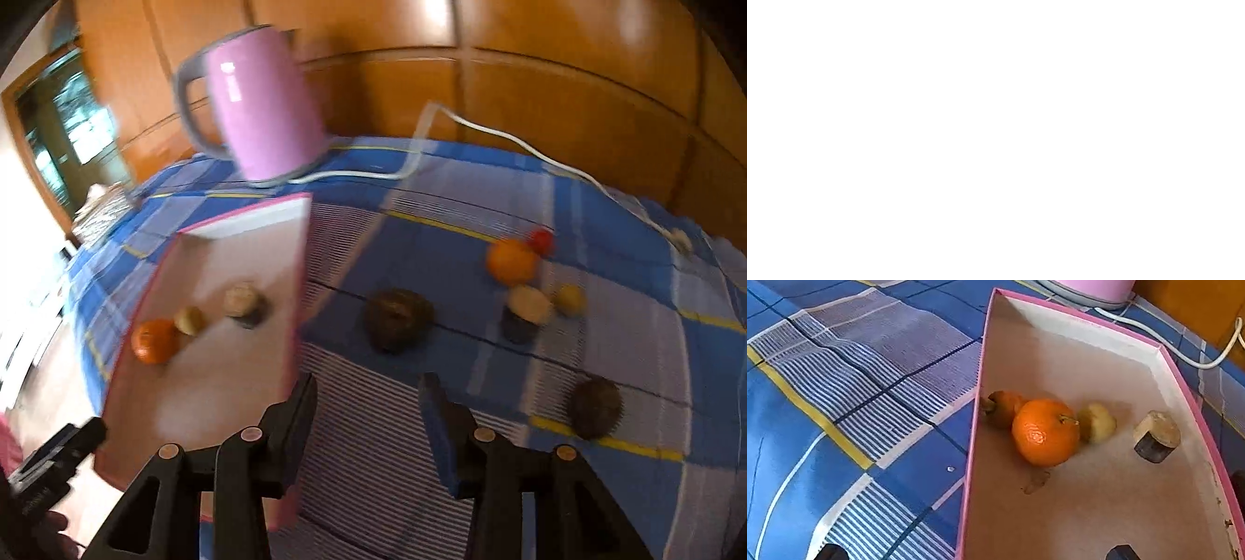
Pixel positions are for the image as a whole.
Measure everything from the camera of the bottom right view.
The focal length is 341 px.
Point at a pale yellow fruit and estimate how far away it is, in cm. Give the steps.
Location: (1096, 423)
Edge pixels: (1084, 407), (1106, 440)
Span in the image = √((1106 − 1084)² + (440 − 407)²) = 40 px
Actual span ≈ 2.5 cm
Depth = focal length × actual span ÷ span in the image = 341 × 2.5 ÷ 40 = 21.3 cm
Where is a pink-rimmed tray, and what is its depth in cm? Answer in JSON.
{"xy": [1090, 535], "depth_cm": 17.6}
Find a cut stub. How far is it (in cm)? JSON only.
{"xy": [1157, 436], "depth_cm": 21.1}
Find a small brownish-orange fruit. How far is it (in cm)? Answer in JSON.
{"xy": [1005, 408], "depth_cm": 20.1}
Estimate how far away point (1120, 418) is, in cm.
24.8
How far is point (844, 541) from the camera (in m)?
0.158
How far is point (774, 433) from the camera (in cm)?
18.1
